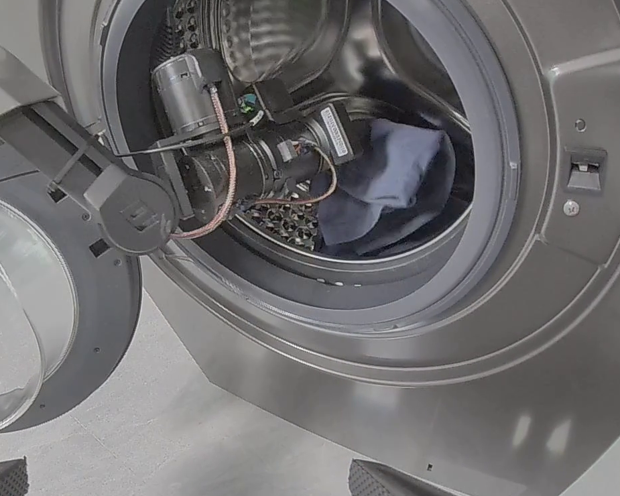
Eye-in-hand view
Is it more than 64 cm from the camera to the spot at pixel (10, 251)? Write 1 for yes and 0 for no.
0
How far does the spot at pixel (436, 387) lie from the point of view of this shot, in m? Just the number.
0.304
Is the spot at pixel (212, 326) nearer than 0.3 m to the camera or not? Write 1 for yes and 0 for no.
0
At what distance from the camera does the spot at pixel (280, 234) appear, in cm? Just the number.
42.5
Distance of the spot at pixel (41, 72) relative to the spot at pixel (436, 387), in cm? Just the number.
47.5
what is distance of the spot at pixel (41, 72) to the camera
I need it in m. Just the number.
0.254
